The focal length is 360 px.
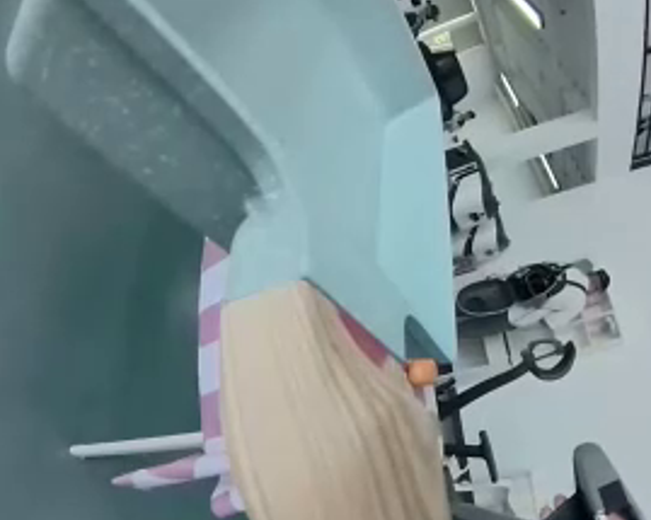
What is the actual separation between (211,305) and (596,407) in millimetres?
3604

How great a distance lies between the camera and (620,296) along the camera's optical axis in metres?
2.924

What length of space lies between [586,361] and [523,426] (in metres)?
0.917

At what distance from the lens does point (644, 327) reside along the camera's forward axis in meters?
2.664

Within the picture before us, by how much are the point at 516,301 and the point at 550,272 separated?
1.265 ft

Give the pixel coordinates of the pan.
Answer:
[245, 32]

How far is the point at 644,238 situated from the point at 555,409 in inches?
85.08

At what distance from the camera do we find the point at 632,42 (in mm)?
2320

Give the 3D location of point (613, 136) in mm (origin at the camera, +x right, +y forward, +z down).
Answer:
(2998, 3185, -1495)

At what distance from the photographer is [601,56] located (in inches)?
98.94

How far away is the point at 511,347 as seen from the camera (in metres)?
3.277

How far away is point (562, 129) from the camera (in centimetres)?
327.5

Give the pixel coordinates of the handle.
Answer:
[352, 516]

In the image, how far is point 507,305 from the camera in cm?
271.6

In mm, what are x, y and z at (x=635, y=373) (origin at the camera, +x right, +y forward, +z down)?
(2902, 2541, 982)

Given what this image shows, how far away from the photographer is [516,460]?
2832 mm

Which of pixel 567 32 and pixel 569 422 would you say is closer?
pixel 569 422

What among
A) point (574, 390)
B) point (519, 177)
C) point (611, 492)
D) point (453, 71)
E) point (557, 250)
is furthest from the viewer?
point (519, 177)

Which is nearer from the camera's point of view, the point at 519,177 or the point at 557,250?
the point at 557,250
